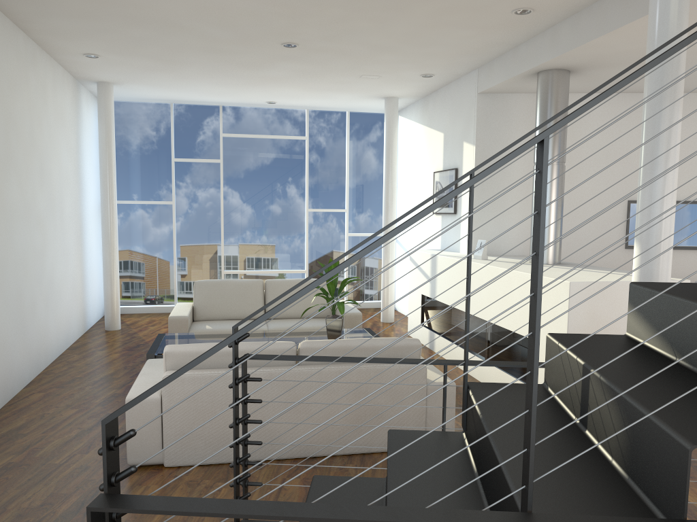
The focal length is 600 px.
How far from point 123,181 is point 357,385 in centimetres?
496

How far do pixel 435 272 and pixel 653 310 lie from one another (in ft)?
11.5

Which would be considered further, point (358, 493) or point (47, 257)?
point (47, 257)

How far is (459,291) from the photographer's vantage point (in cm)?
468

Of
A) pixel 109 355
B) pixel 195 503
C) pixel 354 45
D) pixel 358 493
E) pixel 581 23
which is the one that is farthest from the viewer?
pixel 109 355

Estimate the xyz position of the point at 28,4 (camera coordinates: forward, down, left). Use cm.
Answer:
(357, -161, 189)

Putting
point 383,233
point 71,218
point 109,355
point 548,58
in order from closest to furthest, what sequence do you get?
point 548,58, point 109,355, point 71,218, point 383,233

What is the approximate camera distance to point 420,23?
385 cm

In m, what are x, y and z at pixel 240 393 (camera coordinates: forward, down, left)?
(2.85, 0.55, 0.51)

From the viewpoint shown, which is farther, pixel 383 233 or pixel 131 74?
pixel 383 233

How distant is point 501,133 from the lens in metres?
5.07

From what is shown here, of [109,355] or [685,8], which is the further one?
[109,355]

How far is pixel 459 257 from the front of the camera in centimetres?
482

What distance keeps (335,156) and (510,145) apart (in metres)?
5.68

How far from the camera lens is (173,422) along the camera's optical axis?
2801mm

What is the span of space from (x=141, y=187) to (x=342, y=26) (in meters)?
3.82

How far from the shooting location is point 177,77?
5489 millimetres

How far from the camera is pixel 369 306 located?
7565 mm

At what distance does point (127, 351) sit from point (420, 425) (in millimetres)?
3047

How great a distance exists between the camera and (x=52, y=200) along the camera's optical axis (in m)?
4.81

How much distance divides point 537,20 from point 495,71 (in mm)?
943

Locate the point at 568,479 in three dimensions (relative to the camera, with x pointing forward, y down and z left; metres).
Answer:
(1.23, 0.41, -0.45)

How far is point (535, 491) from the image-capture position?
3.86 feet
